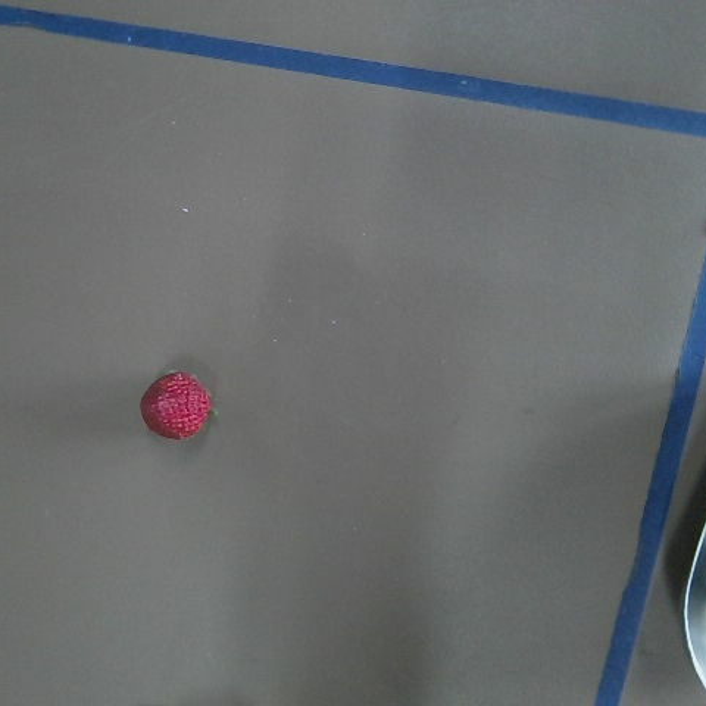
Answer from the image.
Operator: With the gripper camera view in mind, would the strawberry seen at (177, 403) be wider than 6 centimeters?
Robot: no
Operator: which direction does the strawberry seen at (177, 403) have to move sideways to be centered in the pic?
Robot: right
